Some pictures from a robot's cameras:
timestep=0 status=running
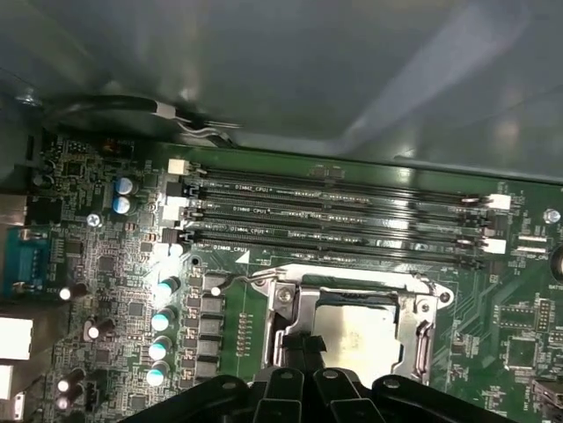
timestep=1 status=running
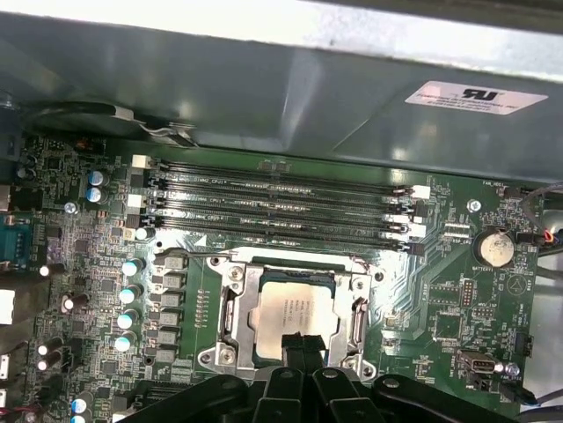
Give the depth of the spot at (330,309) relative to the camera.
19.5 cm.
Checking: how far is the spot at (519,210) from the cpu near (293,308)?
Around 14.7 cm, point to point.
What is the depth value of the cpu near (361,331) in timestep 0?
Maybe 16.8 cm.
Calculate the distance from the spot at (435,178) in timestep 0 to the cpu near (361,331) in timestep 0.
Best guess: 8.4 cm.
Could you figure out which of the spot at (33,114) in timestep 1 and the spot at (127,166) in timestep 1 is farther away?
The spot at (127,166) in timestep 1 sits farther back.
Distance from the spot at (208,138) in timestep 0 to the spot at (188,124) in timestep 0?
Around 2.1 cm.
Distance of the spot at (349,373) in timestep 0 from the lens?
It's roughly 11.9 cm from the lens.
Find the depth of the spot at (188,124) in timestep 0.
Roughly 14.3 cm.
